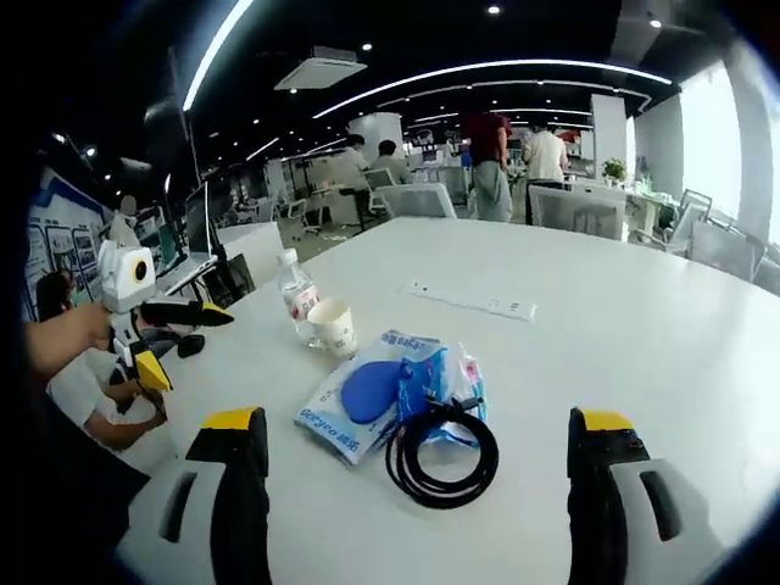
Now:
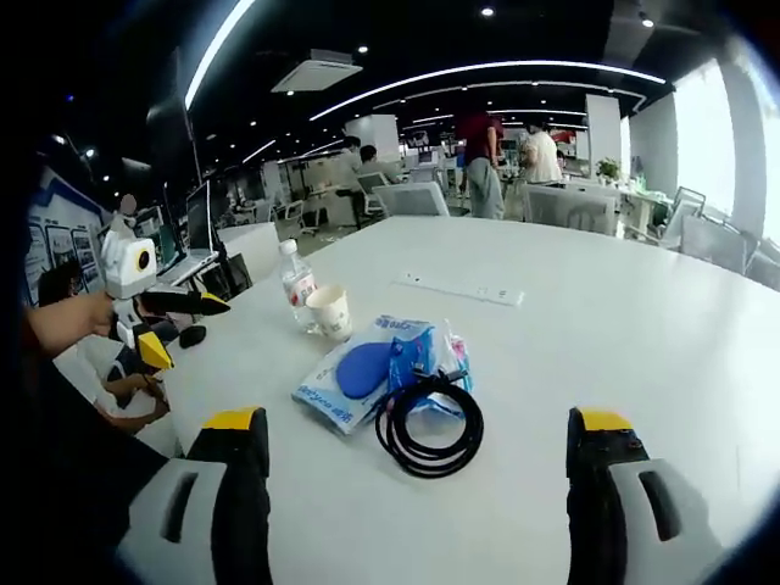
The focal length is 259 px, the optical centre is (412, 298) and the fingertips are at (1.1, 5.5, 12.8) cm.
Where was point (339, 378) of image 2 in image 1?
[344, 400]
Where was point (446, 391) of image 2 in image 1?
[460, 420]
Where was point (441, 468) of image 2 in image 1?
[454, 500]
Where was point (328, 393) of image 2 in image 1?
[333, 416]
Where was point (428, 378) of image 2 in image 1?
[441, 407]
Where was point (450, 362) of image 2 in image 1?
[464, 389]
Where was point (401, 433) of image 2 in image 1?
[413, 466]
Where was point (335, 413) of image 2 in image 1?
[341, 441]
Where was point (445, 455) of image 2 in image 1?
[458, 488]
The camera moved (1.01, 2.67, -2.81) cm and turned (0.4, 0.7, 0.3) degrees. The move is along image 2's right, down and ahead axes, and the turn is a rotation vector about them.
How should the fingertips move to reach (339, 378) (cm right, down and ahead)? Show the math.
Same point in image 1: (344, 400)
Lens distortion: too large to triangulate
Depth by eye: about 34.7 cm
Right of the camera: about -10.4 cm
Down from the camera: about 11.5 cm
From the fingertips = (right, down, depth) - fingertips = (-10.4, 11.5, 34.7) - (1.1, 5.5, 12.8) = (-11.5, 6.0, 21.9) cm
Between the fingers? no
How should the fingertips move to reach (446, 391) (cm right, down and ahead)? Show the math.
Same point in image 1: (460, 420)
Lens distortion: too large to triangulate
Depth by eye: about 27.6 cm
Right of the camera: about 3.9 cm
Down from the camera: about 10.6 cm
From the fingertips = (right, down, depth) - fingertips = (3.9, 10.6, 27.6) - (1.1, 5.5, 12.8) = (2.8, 5.1, 14.8) cm
Between the fingers? no
